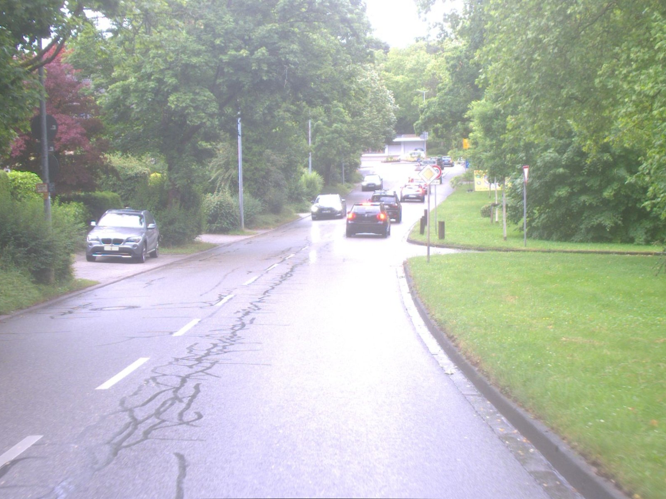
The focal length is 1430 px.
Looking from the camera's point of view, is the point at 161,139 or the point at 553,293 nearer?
the point at 553,293

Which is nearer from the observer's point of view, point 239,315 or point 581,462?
point 581,462

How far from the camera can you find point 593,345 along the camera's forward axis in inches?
607

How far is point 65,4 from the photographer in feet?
53.4

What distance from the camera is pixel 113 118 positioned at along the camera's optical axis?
177 feet

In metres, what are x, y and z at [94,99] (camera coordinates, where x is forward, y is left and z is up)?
(50.83, 8.53, 5.33)

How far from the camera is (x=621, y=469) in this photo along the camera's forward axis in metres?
8.05

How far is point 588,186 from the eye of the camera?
5678cm

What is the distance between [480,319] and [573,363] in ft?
21.3

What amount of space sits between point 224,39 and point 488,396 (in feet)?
118

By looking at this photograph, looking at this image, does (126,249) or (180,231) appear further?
(180,231)

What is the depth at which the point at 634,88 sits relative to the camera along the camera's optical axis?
35.0 meters

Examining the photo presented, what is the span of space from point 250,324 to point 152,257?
72.1 feet

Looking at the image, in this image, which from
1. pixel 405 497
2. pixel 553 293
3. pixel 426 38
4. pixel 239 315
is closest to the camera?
pixel 405 497

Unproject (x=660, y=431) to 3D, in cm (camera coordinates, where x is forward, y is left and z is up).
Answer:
(939, -215, -119)

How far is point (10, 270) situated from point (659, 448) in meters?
19.3

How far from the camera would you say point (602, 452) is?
28.5 ft

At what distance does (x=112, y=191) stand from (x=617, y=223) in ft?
63.7

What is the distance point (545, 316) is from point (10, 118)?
41.7ft

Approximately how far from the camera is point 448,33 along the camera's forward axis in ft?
141

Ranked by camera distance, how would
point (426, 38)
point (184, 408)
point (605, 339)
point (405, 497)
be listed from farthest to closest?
point (426, 38) → point (605, 339) → point (184, 408) → point (405, 497)

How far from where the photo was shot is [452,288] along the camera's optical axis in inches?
1112

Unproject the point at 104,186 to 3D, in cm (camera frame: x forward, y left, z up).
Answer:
(5096, 818, 226)
